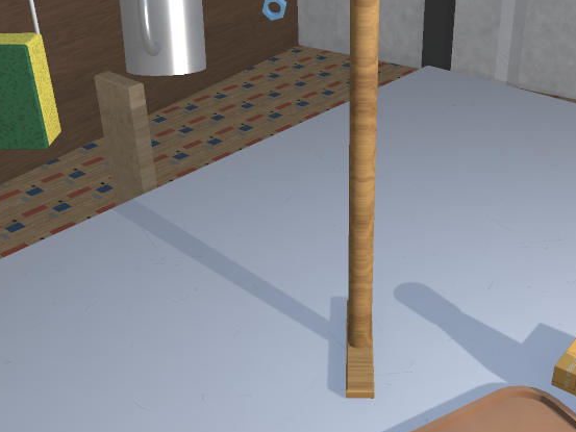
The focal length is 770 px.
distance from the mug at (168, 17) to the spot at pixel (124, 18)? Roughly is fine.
Around 4 centimetres
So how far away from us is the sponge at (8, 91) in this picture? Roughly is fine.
Around 70 centimetres
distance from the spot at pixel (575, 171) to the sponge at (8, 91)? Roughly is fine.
Around 89 centimetres
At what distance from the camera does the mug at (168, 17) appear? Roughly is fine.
Around 69 centimetres
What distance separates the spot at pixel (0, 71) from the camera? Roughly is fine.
Around 69 centimetres
